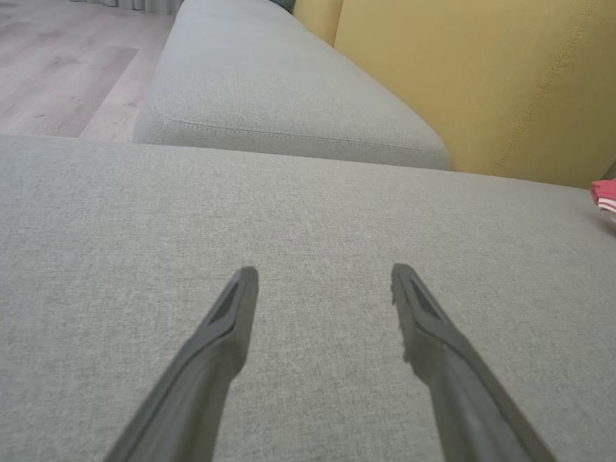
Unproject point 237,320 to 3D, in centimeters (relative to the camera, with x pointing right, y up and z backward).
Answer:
(-1.7, -2.1, -8.1)

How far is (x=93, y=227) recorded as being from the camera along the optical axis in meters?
0.219

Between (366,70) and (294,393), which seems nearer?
(294,393)

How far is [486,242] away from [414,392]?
0.564 ft

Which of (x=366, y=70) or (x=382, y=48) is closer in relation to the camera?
(x=382, y=48)

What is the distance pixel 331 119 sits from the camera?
0.576m

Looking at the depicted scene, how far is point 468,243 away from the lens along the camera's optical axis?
0.277 m

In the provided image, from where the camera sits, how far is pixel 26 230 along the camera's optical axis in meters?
0.208

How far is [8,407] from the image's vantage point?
131 millimetres

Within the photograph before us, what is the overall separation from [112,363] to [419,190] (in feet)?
1.006

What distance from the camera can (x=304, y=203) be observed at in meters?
0.286

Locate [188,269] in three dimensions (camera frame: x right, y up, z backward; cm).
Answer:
(-7.1, -2.3, -20.3)

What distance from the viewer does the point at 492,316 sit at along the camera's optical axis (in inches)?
8.45

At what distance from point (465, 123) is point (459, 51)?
16.0 cm

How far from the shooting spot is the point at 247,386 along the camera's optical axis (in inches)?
6.04

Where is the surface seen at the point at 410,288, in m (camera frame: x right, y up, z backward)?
(0.028, -0.016, -0.091)

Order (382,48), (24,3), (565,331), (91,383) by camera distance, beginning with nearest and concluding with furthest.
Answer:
(91,383) → (565,331) → (382,48) → (24,3)

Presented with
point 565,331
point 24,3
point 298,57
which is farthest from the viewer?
point 24,3

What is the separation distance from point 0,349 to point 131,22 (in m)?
3.142

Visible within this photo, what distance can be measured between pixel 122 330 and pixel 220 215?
0.357 feet

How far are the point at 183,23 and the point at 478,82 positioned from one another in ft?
2.875

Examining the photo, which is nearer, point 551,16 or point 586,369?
point 586,369

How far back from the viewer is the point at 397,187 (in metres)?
0.351
